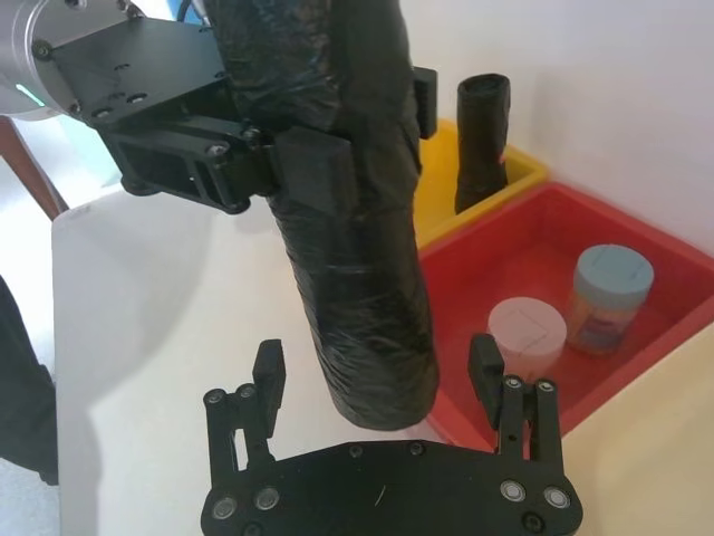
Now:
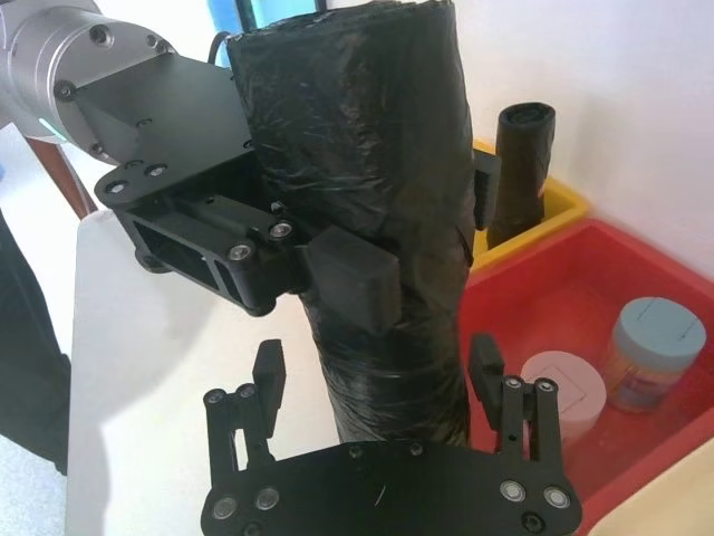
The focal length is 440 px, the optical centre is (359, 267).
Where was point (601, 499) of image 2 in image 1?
[566, 421]
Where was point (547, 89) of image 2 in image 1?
[501, 67]
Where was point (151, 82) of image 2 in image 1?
[124, 42]
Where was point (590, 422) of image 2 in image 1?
[553, 355]
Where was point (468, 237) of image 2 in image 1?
[413, 140]
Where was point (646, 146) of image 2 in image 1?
[594, 108]
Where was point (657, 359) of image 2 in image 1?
[612, 298]
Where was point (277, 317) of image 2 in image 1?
[257, 296]
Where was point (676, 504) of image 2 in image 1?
[636, 429]
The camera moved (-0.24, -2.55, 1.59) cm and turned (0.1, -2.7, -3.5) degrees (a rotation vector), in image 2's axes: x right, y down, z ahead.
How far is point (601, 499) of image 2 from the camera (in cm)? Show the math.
Same point in image 1: (566, 421)
Lens distortion: small
Corrected for the turn = (566, 421) rotated by (-0.1, 2.7, 3.5) degrees = (582, 439)
Parallax in y = 439 - 499 = -60 px
Pixels from centre = 439 - 267 = 172 px
Depth = (focal length * move down - pixels from centre * move ahead) / parallax = (440 * (-2.55) - 172 * 1.59) / (-60) = (-1122 - 273.48) / (-60) = -1395.48 / (-60) = 23.3 cm
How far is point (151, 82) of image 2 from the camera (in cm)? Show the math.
Same point in image 1: (124, 42)
Lens distortion: small
Corrected for the turn = (124, 42) rotated by (-0.1, 2.7, 3.5) degrees = (164, 35)
Parallax in y = 35 - 82 = -47 px
Pixels from centre = 35 - 267 = -232 px
Depth = (focal length * move down - pixels from centre * move ahead) / parallax = (440 * (-2.55) - (-232) * 1.59) / (-47) = (-1122 - (-368.88)) / (-47) = -753.12 / (-47) = 16.0 cm
